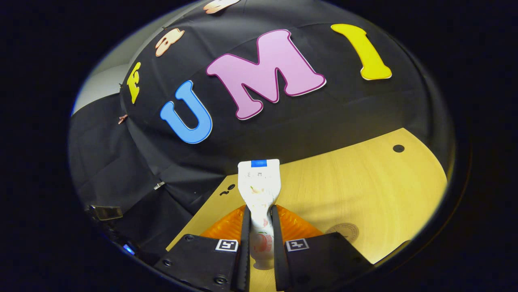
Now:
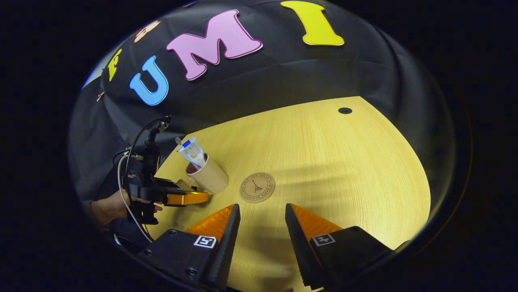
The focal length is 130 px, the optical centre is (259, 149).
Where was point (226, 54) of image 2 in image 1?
[287, 90]
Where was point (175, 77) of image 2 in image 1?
[220, 113]
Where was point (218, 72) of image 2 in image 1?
[276, 112]
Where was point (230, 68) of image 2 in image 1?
[289, 107]
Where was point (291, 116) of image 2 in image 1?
[353, 160]
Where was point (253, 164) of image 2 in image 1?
[332, 218]
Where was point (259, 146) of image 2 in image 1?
[332, 197]
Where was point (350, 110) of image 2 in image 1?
[403, 147]
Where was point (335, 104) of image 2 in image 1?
[388, 142]
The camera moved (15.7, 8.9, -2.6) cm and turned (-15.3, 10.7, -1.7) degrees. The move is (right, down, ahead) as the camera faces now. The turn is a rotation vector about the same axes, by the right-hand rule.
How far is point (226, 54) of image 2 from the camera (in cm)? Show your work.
Match in image 1: (287, 90)
Lens distortion: too large to triangulate
Depth by eye: about 36.5 cm
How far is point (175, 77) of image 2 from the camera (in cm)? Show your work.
Match in image 1: (220, 113)
Lens distortion: too large to triangulate
Depth by eye: about 42.4 cm
